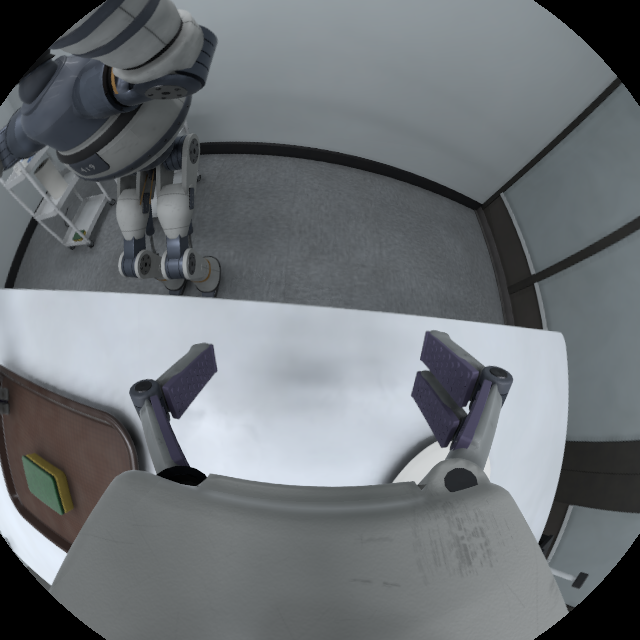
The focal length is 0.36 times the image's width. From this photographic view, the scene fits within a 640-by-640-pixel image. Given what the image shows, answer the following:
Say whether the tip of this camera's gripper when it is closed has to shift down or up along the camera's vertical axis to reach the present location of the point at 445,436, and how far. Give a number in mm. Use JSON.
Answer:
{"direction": "down", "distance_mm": 30}

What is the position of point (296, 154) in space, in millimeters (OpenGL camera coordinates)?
(-156, 1101, -1265)

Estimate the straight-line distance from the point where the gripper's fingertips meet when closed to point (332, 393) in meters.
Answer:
0.123

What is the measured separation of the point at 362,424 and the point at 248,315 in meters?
0.172

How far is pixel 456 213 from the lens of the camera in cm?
149.6

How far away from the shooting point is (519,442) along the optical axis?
0.901 ft

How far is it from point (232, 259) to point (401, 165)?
130.2cm

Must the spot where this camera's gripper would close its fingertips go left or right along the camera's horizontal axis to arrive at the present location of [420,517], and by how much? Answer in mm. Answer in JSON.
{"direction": "right", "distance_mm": 18}

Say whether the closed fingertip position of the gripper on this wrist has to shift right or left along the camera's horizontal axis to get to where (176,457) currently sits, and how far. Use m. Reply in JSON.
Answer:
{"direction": "left", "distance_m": 0.039}

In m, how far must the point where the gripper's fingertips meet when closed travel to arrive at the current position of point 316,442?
0.140

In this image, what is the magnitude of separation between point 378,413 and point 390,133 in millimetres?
1548

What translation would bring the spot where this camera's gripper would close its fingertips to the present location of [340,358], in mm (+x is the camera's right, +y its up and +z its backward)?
(24, -17, -121)

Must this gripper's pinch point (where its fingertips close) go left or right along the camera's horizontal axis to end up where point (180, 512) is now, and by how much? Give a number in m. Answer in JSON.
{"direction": "left", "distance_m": 0.020}

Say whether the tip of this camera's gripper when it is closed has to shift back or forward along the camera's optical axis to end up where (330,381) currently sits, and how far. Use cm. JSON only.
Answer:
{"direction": "forward", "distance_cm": 11.3}

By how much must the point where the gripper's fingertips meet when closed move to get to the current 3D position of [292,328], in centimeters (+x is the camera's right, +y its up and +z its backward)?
(-2.8, 1.5, -11.9)

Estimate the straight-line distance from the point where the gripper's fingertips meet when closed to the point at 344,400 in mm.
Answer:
130

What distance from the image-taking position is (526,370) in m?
0.314

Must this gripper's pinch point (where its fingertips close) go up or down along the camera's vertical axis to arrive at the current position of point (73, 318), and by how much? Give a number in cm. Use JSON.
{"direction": "up", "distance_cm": 2.7}

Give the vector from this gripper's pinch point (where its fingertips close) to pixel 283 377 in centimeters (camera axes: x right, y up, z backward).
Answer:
(-3.6, -3.5, -10.4)

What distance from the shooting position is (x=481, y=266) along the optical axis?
4.597 feet
